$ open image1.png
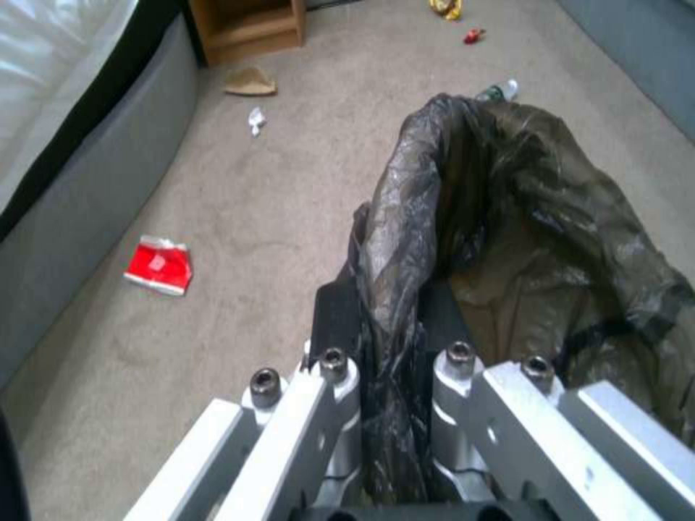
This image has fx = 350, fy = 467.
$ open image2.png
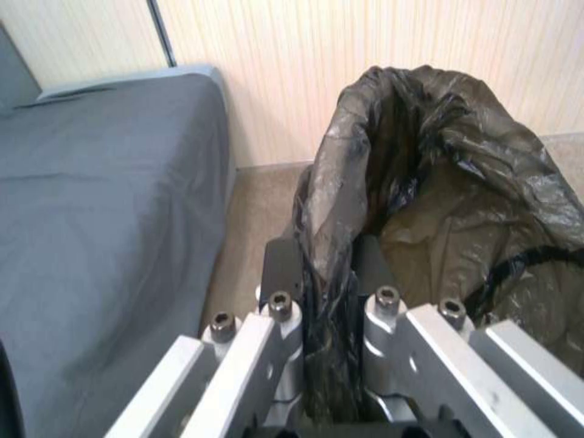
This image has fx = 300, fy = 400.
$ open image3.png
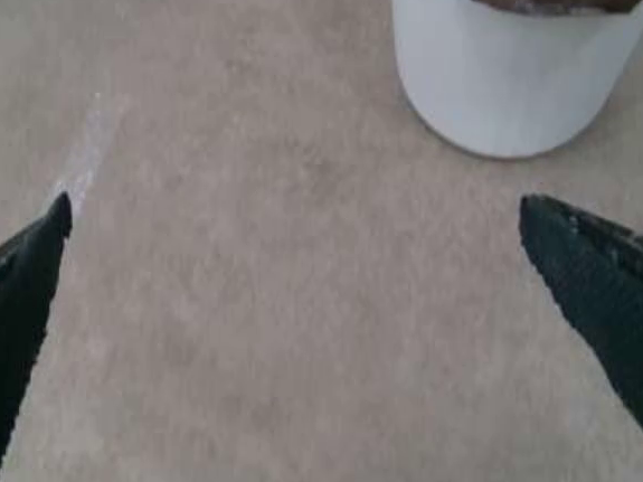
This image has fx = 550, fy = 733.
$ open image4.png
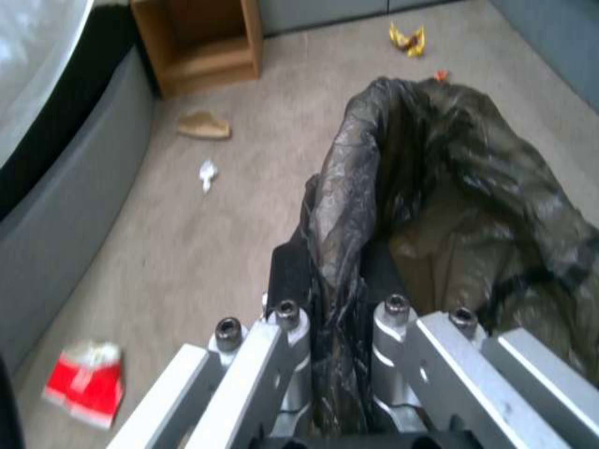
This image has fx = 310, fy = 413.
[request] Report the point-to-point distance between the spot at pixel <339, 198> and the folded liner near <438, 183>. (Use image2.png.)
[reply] Approximately 0.098 meters
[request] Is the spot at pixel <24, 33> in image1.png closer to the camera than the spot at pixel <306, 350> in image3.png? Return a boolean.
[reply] False
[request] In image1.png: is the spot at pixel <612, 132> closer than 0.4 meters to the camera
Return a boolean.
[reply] False
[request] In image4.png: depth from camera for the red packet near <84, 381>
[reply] Approximately 0.563 meters
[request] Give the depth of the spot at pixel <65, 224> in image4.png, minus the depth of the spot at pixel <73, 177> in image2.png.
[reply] 0.137 meters
